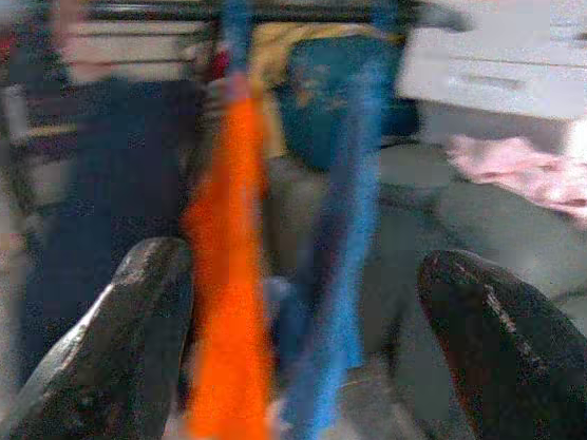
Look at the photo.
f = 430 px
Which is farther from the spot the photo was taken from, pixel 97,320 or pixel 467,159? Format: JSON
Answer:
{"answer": "pixel 467,159"}
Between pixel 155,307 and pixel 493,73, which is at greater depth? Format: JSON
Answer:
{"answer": "pixel 493,73"}
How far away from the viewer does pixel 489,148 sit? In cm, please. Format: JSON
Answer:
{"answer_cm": 74.6}
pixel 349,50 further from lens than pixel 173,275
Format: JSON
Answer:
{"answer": true}
